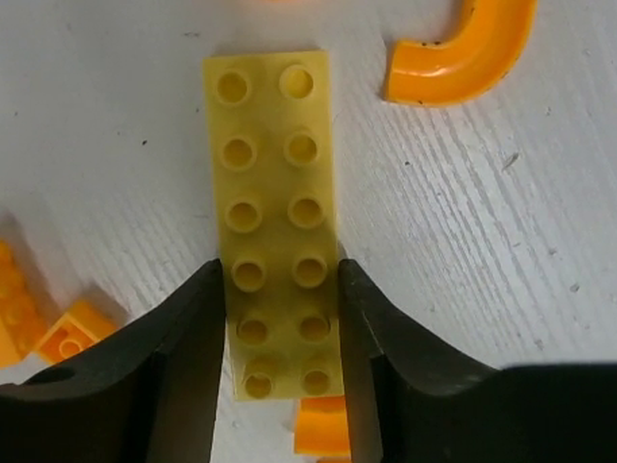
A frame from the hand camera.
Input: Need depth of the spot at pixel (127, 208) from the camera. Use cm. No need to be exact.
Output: 15 centimeters
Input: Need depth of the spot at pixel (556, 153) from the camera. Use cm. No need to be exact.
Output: 15 centimeters
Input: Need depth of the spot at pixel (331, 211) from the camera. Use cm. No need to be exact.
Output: 14 centimeters
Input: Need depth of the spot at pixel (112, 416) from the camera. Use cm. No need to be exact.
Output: 6 centimeters
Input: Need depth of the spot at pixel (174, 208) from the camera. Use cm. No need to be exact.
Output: 15 centimeters
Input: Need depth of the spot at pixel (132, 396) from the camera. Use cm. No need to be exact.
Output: 7 centimeters
